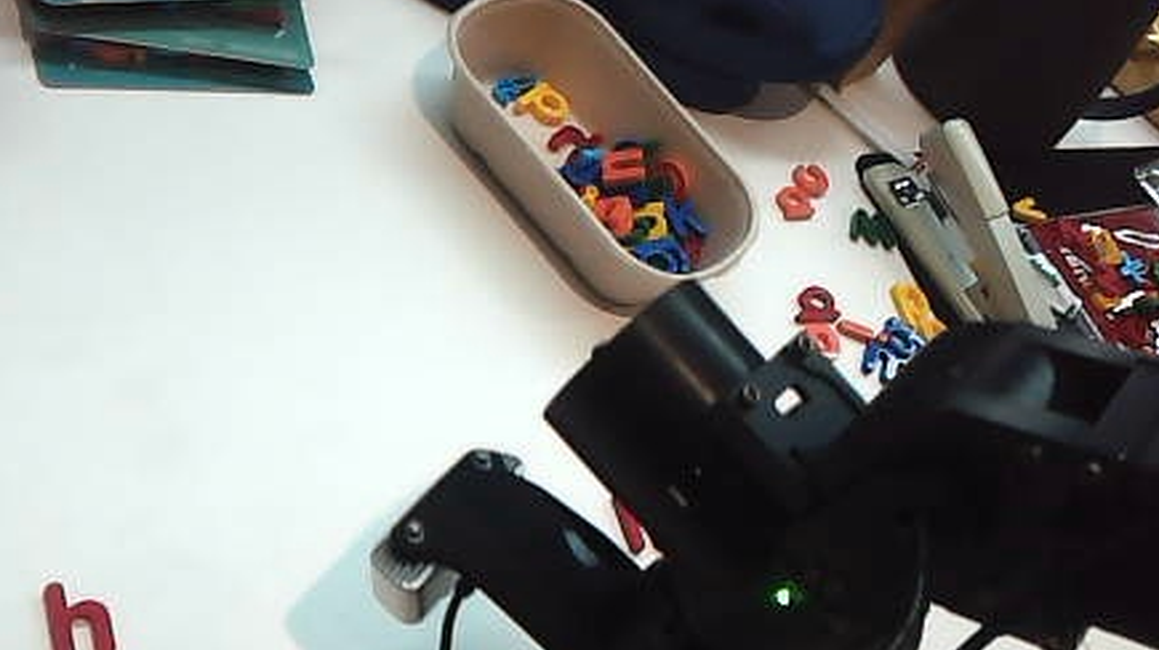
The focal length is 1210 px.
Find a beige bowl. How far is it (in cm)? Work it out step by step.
Position in the image: (547, 33)
Opposite edges: (469, 1), (704, 278)
Apparent size = √((704 - 469)² + (278 - 1)²) = 363 px
True size ≈ 18.6 cm
Distance from the camera = focal length · true size / apparent size = 1210 · 18.6 / 363 = 62.0 cm
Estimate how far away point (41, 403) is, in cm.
47.9
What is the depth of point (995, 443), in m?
0.272
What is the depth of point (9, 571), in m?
0.445
